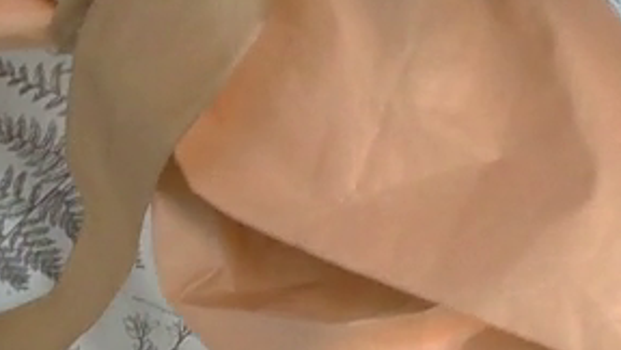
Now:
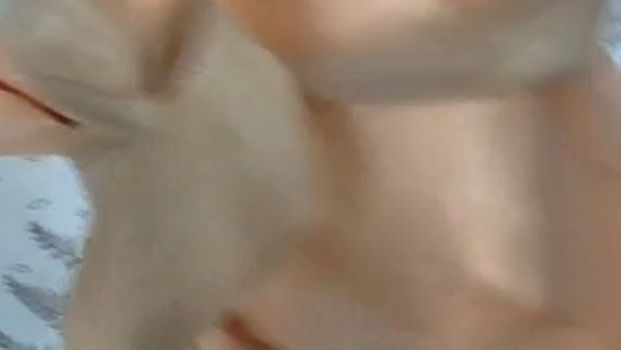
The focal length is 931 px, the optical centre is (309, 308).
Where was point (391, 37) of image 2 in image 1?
out of view
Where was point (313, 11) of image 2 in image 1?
out of view
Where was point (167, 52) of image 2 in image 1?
out of view
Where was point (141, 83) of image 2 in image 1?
out of view
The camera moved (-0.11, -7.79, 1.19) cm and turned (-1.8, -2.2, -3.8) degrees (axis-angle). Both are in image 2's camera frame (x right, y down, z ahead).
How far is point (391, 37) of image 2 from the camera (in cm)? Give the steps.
Match in image 1: out of view, so can't triangulate
Depth: about 12.2 cm
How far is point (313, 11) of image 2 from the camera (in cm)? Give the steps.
Match in image 1: out of view, so can't triangulate
Depth: about 12.3 cm
